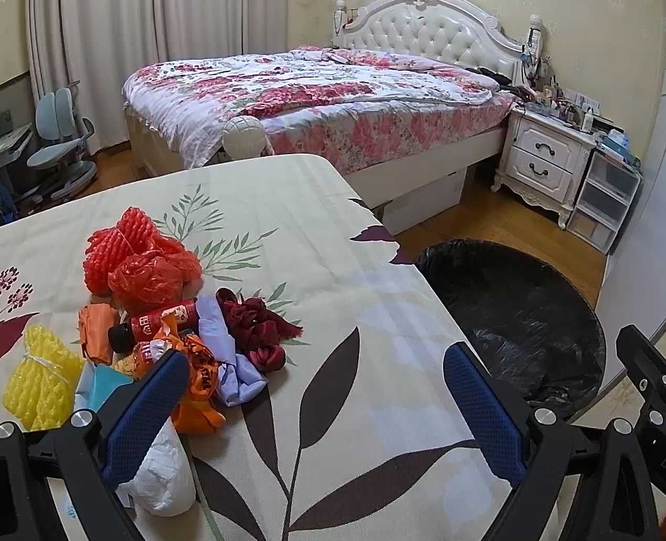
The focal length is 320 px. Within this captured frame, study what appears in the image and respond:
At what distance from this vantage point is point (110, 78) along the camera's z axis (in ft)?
5.919

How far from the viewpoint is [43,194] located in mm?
1572

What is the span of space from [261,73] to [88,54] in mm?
1890

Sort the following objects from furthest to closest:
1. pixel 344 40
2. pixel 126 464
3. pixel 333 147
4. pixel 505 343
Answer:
pixel 344 40 > pixel 333 147 > pixel 505 343 > pixel 126 464

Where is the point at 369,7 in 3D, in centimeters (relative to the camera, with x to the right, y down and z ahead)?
(35.3, -221.4, 203.9)

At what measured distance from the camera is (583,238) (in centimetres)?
144.6

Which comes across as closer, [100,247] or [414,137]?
[100,247]

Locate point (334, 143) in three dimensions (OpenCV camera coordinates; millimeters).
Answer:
(8, -333, 803)

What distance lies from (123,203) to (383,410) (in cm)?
37.9

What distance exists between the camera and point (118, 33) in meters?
1.604

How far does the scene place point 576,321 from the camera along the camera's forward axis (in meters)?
0.336

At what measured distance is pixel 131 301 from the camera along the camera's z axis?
7.52 inches

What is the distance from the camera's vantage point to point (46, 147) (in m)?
1.553

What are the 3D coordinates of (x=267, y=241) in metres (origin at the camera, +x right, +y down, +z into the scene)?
(-0.060, -0.026, 0.289)

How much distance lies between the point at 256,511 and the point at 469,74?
191.7 centimetres

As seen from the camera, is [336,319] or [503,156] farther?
[503,156]

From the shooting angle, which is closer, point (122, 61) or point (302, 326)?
point (302, 326)

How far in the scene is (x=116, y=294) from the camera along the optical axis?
0.191 metres

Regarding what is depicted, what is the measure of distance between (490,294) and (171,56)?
9.690 feet

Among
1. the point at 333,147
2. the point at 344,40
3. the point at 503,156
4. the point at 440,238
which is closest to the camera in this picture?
the point at 333,147

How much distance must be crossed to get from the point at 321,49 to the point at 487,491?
2595mm

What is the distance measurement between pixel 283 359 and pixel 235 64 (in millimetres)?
2159

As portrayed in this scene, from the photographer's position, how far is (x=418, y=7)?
1.760 meters
